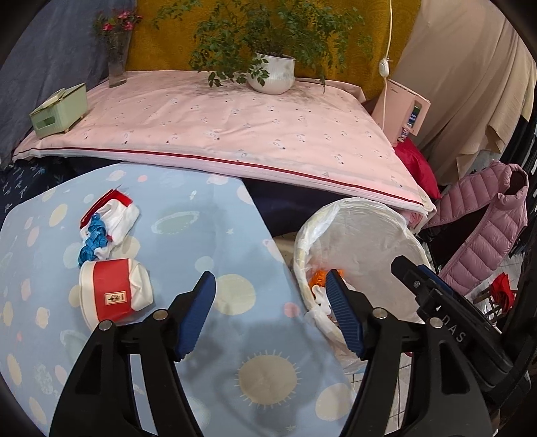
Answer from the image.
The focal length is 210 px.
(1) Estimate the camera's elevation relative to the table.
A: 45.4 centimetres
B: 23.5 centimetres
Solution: B
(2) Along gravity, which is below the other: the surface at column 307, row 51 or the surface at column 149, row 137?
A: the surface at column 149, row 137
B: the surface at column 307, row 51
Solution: A
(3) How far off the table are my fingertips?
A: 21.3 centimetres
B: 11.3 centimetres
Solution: B
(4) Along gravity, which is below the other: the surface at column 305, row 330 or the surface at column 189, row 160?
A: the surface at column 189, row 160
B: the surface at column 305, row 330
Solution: B
